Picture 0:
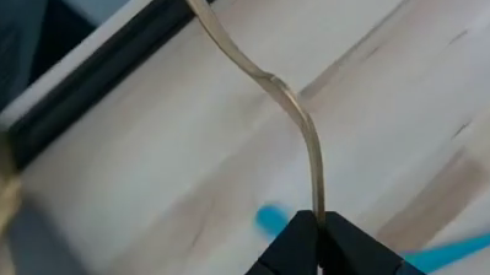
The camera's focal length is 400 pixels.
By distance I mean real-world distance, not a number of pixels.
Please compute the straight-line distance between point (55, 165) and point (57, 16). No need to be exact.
456 mm.

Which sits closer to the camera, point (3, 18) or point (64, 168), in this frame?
Point (64, 168).

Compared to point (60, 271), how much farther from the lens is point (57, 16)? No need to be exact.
389 mm.

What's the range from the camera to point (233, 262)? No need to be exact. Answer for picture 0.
264 mm.

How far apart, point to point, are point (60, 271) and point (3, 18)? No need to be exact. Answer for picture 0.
529 mm.

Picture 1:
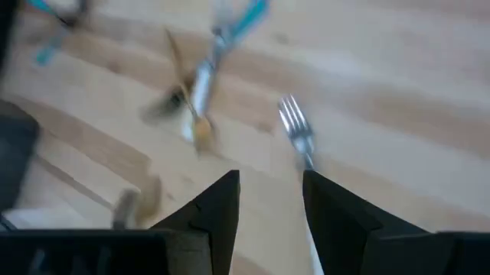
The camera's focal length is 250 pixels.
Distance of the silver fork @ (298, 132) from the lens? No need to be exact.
260 mm.

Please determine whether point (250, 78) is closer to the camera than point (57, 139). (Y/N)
Y.

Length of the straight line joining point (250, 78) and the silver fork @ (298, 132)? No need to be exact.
83 mm.

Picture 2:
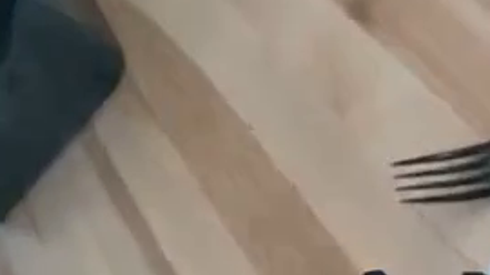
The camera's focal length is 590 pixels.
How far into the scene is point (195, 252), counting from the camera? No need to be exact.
355 mm.

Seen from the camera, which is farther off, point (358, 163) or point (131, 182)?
Point (131, 182).

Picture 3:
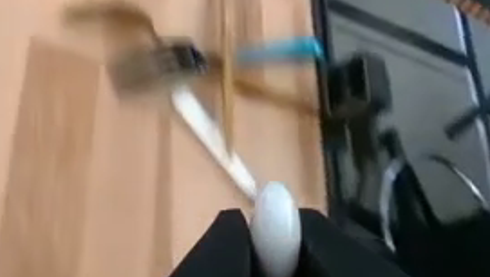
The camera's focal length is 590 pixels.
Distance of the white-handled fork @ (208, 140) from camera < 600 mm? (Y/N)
Y.

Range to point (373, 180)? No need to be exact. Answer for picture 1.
232 mm.

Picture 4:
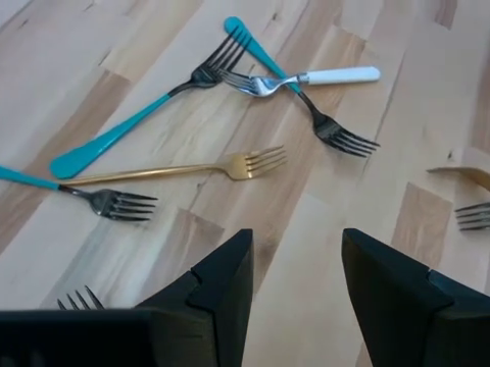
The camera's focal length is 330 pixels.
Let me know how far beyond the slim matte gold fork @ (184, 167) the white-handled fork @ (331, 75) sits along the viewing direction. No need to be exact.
46 mm.

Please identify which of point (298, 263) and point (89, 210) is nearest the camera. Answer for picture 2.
Point (298, 263).

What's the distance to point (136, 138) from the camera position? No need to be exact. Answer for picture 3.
370 mm.

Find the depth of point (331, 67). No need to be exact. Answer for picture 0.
277 mm.

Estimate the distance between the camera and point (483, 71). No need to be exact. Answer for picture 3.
2359 mm.

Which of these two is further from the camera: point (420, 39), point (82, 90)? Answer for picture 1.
Point (82, 90).

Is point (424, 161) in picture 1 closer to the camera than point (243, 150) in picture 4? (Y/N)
Y.

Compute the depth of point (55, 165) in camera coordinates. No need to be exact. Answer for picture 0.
300 mm.

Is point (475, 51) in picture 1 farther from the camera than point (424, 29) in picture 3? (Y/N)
N.

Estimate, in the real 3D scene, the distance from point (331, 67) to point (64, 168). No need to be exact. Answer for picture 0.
205 mm.

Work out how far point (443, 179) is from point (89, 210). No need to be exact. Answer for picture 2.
259 mm.

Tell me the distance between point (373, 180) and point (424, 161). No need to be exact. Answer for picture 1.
46 mm.

